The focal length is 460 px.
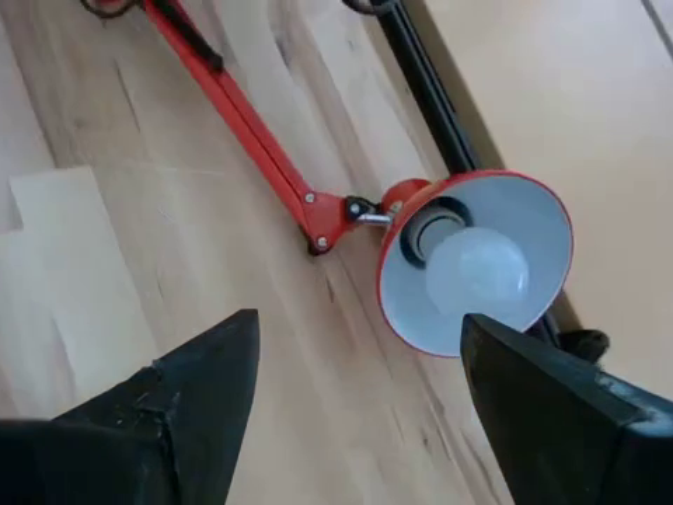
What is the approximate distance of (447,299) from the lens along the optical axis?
27.0 centimetres

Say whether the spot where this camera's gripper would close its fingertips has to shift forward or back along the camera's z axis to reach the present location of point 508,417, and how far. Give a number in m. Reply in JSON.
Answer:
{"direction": "back", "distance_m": 0.024}

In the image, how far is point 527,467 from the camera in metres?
0.080

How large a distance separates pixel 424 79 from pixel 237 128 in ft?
0.788

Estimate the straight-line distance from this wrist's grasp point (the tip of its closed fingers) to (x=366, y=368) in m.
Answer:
0.235

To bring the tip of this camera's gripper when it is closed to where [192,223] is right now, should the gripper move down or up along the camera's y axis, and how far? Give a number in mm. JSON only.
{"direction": "up", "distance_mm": 38}

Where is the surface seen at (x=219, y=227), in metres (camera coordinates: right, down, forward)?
(-0.080, -0.017, 0.306)

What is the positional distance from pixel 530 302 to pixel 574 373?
0.226 m

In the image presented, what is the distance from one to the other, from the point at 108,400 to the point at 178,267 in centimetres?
23.1

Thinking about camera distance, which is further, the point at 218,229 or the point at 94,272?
the point at 218,229

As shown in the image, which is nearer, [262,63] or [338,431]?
[338,431]

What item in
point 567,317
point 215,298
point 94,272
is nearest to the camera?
point 94,272

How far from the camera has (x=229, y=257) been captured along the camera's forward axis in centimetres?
30.3

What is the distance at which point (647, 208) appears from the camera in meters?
0.677

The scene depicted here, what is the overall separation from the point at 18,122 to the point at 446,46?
44.1 cm

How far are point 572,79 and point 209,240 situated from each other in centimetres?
63.3

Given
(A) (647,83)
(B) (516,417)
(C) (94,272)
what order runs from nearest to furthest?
(B) (516,417), (C) (94,272), (A) (647,83)

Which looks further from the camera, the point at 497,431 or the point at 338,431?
the point at 338,431

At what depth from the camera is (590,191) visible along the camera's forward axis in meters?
0.597

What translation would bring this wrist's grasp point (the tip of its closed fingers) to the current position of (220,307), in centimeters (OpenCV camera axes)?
(-8.2, 1.6, 18.0)

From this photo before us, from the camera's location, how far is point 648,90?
0.852 metres

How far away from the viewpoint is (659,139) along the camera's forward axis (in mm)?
800

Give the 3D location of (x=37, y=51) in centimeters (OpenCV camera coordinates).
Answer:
(-18.8, -12.6, 27.6)

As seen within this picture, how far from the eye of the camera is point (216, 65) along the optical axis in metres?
0.309

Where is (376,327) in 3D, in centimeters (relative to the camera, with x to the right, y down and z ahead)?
(3.1, 5.8, 35.1)

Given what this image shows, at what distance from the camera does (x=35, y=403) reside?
22.1cm

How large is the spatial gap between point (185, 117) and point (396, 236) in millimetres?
174
